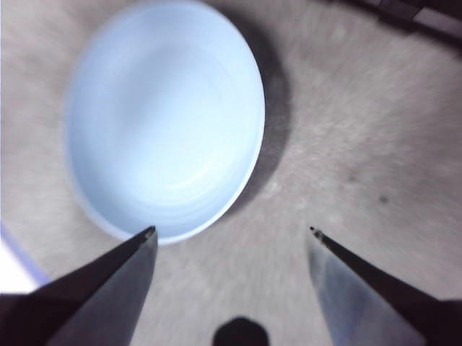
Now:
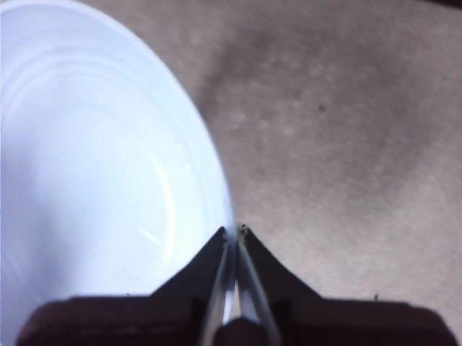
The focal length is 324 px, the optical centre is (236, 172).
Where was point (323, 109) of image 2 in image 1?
[385, 199]
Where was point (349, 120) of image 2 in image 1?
[417, 222]
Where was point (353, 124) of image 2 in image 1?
[423, 228]
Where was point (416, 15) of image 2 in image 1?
out of view
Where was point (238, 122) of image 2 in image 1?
[268, 191]
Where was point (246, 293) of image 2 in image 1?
on the gripper
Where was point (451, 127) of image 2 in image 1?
out of view
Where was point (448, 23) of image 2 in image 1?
out of view
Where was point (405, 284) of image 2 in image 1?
out of view
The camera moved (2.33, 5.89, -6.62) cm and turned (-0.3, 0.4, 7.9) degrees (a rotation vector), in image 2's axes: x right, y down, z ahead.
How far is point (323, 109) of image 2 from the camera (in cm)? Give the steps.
Match in image 1: (385, 199)
Lens distortion: small
With the camera's turn undone = (385, 199) rotated by (0.3, -0.4, -7.9) degrees = (384, 177)
Shift in y = 177 - 109 = 68 px
Pixels from centre = 177 - 172 = 5 px
Depth = (focal length * move down - pixels from centre * move ahead) / shift = (324 * 5.89 - 5 * (-6.62)) / 68 = (1908.36 - (-33.1)) / 68 = 1941.46 / 68 = 28.6 cm
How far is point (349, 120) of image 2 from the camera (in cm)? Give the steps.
Match in image 1: (417, 222)
Lens distortion: small
With the camera's turn undone = (417, 222) rotated by (0.3, -0.4, -7.9) degrees = (419, 195)
Shift in y = 195 - 120 = 75 px
Pixels from centre = 195 - 172 = 23 px
Depth = (focal length * move down - pixels from centre * move ahead) / shift = (324 * 5.89 - 23 * (-6.62)) / 75 = (1908.36 - (-152.26)) / 75 = 2060.62 / 75 = 27.5 cm
